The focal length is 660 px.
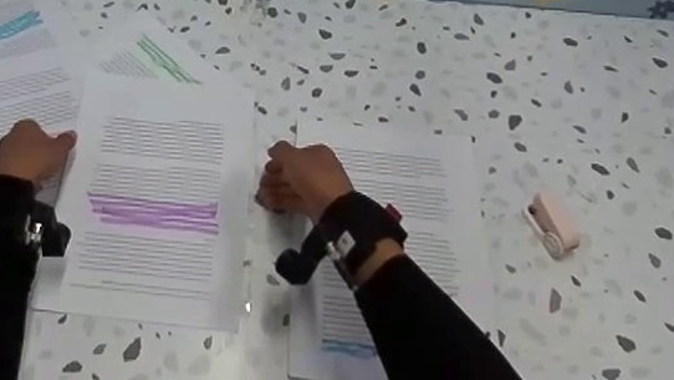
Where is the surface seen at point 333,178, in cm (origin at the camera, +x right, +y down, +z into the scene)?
(-0.5, -1.1, 62.6)

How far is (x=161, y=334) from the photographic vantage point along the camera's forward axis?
2.139 ft

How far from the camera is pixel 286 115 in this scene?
0.80 meters

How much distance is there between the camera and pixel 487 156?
82.9 centimetres

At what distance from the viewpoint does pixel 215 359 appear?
0.65 m

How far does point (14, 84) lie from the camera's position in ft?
2.42

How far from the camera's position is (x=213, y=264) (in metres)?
0.69

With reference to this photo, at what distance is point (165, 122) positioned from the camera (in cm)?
75.4

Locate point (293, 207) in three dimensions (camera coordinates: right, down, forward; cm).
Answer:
(-4.9, 1.9, 73.4)

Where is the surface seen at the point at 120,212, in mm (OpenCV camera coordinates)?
(-236, 26, 697)

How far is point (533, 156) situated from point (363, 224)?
1.088 ft

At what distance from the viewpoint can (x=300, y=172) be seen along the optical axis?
632mm

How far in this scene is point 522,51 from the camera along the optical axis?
0.92 m

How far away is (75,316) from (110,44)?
35.1 centimetres
